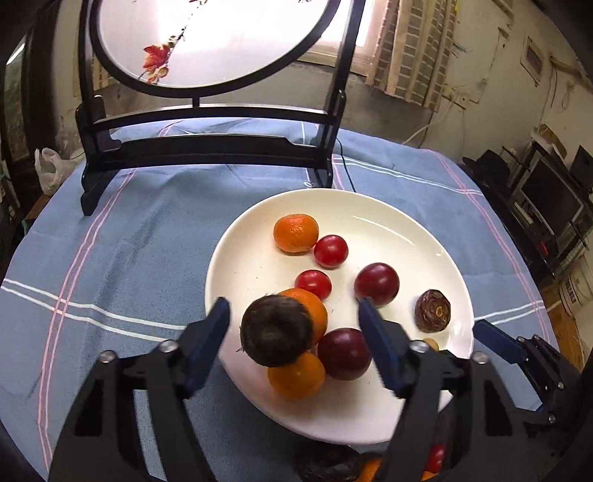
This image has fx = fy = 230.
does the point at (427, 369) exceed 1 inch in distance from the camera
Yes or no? Yes
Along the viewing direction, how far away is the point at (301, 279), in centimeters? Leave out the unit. 17.9
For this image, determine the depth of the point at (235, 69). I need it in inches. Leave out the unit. 7.7
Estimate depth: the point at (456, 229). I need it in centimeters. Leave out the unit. 31.3
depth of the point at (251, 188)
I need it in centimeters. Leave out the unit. 30.0
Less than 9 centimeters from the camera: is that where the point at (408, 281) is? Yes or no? No
